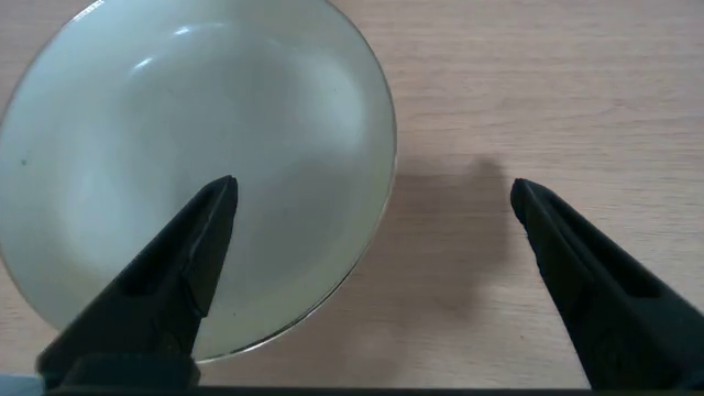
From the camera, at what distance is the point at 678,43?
0.155 meters

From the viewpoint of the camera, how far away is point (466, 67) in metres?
0.155

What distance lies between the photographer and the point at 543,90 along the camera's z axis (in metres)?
0.151

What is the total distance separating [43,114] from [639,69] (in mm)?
254

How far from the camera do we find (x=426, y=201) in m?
0.139

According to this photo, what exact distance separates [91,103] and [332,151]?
4.33 inches

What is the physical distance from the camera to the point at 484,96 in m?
0.151

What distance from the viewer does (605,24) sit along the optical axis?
159 mm

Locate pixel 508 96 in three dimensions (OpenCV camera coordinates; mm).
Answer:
(66, -42, 151)

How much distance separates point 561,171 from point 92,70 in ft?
0.662

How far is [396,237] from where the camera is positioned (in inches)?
5.34

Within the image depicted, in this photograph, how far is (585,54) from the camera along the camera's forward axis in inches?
6.11

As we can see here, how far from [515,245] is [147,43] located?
17.8 cm

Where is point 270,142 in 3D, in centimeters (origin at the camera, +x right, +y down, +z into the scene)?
(-3.4, -2.3, 15.2)

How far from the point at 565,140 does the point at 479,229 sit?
5.3cm

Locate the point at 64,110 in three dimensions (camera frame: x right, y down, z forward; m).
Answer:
(-0.124, -0.038, 0.155)

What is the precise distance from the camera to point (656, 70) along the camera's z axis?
0.152 m
